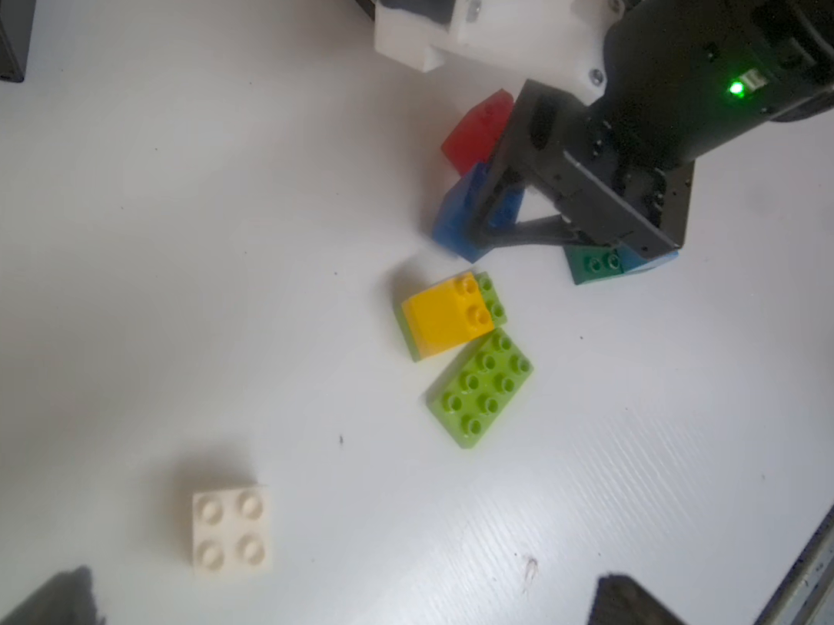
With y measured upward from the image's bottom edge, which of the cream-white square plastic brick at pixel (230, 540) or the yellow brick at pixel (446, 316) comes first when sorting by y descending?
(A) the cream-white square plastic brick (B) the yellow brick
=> (B)
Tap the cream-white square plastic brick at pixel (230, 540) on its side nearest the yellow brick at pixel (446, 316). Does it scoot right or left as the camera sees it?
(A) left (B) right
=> (A)
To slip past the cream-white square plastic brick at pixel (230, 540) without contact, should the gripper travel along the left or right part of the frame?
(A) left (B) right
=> (B)
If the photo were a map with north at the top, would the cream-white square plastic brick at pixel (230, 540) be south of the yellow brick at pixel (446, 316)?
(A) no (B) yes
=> (B)
